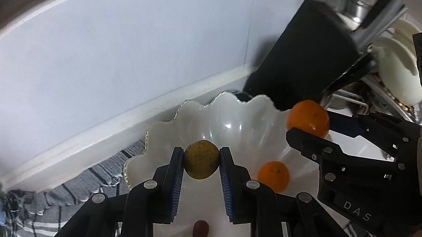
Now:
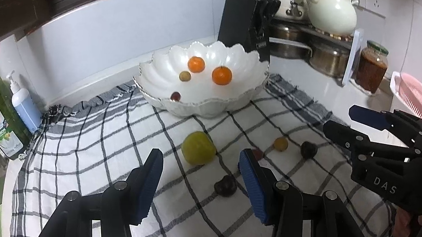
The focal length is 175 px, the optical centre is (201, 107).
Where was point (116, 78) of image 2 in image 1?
[87, 154]
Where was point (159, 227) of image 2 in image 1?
out of view
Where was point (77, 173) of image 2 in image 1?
out of view
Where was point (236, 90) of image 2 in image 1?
hidden
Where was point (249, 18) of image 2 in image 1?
[331, 76]
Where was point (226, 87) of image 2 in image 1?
hidden
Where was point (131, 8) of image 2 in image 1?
[94, 24]
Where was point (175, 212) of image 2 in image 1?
out of view
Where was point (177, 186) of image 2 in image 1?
out of view
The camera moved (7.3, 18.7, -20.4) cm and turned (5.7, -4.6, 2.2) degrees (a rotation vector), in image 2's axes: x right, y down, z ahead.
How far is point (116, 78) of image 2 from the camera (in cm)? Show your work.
In image 1: (87, 154)
Lens distortion: too large to triangulate
Depth by eye ≈ 43.9 cm
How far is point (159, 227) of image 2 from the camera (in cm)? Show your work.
In image 1: out of view, so can't triangulate
Depth by eye ≈ 17.4 cm
